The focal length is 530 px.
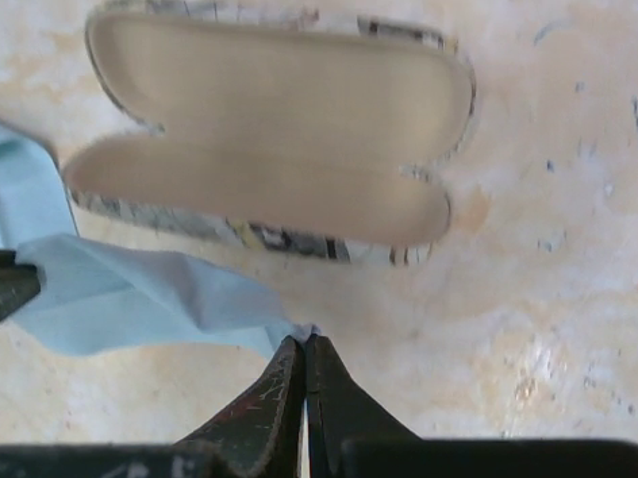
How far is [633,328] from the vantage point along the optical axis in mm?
219

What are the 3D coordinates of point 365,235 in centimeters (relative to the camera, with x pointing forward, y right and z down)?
(19.6, 1.7, -0.1)

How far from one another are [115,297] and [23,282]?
2.6 cm

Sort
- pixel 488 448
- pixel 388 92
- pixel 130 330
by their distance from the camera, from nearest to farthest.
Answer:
pixel 488 448
pixel 130 330
pixel 388 92

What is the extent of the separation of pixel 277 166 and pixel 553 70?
0.126 metres

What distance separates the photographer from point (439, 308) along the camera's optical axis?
233mm

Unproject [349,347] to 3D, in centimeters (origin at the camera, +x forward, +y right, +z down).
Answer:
(23.9, 1.4, 5.0)

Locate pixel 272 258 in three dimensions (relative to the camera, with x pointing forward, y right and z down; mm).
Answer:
(247, -22, 9)

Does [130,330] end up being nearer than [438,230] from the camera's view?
Yes

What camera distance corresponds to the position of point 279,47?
0.702 feet

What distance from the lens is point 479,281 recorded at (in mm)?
231

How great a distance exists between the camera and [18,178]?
26.9 cm

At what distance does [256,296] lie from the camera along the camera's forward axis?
0.515 feet

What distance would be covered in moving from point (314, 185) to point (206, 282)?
87mm

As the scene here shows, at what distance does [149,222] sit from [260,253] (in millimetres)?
57

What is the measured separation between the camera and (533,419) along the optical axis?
0.224 meters

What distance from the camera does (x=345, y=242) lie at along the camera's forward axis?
18.8 centimetres

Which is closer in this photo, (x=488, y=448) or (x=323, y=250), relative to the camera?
(x=488, y=448)

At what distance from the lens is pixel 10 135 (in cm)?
26.1

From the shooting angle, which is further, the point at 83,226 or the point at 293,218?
the point at 83,226

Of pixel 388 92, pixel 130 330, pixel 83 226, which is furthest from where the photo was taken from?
pixel 83 226

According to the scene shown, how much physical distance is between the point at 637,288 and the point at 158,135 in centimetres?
22.5

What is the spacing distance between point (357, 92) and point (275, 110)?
4.0 cm
